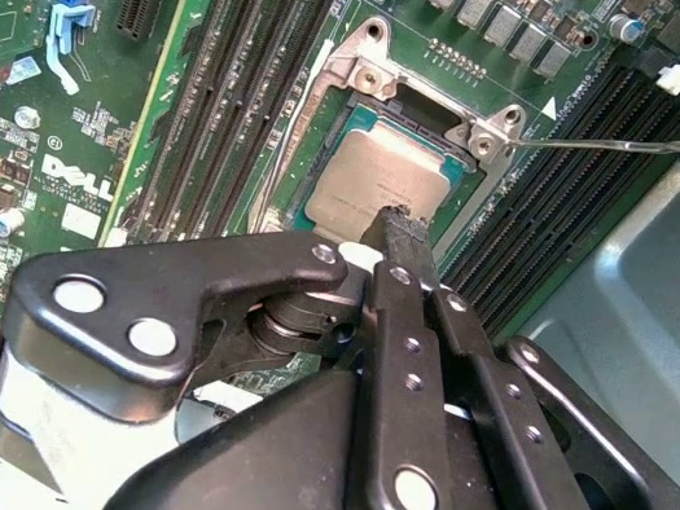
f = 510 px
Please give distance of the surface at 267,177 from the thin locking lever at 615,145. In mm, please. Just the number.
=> 115
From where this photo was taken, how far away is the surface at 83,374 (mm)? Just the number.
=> 66
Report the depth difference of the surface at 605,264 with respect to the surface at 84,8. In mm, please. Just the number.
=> 42
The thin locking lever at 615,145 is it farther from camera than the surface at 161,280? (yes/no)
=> yes
